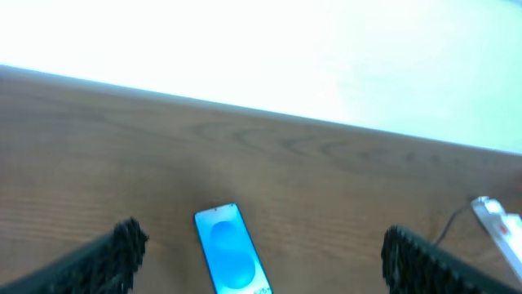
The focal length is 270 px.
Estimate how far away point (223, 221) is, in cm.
41.7
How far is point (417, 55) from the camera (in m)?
0.560
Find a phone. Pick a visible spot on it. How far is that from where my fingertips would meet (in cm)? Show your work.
Where the fingertips would meet: at (260, 241), depth ≈ 9.5 cm
Phone: at (238, 276), depth ≈ 36.8 cm
Ahead = object depth − fingertip depth = 36.8 − 9.5 = 27.3 cm
Right of the fingertips ≈ -3.4 cm
Down from the fingertips ≈ 14.6 cm
Total distance = √(ahead² + right² + down²) = √(27.3² + (-3.4)² + 14.6²) = 31.1 cm
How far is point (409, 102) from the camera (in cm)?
65.5
